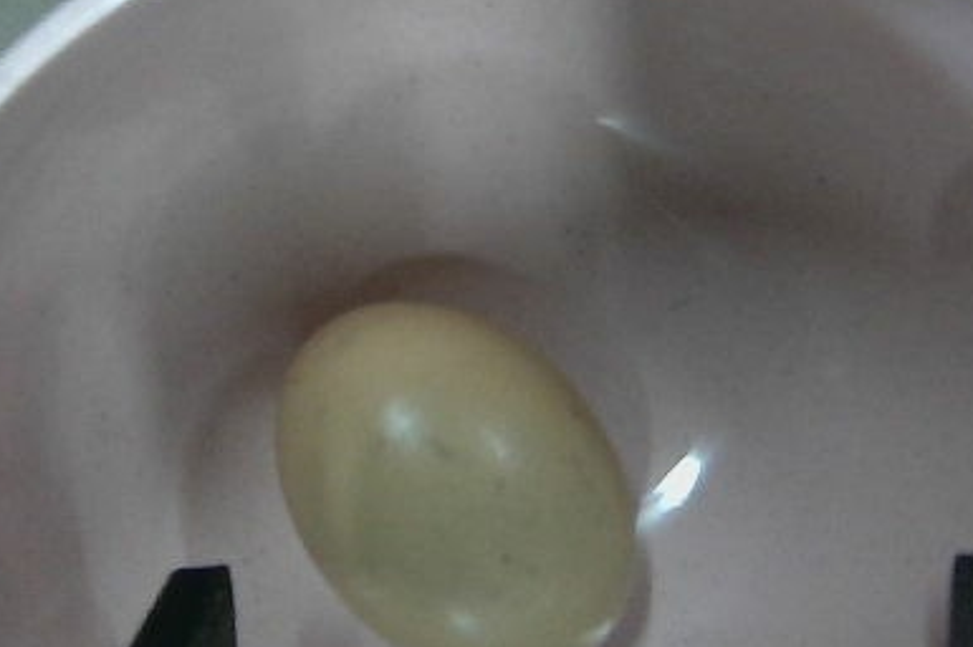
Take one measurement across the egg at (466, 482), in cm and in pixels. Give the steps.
Actual size: about 4.2 cm
Edges: (332, 583), (579, 398)
Apparent size = sqrt((579 - 332)^2 + (583 - 398)^2) = 309 px
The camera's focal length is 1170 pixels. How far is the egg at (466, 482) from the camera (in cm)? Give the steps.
Distance from the camera = focal length * actual size / apparent size = 1170 * 4.2 / 309 = 15.9 cm
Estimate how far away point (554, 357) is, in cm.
18.0
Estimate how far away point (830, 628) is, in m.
0.168
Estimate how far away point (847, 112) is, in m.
0.149
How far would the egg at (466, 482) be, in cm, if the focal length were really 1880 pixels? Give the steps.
Distance from the camera = focal length * actual size / apparent size = 1880 * 4.2 / 309 = 25.6 cm
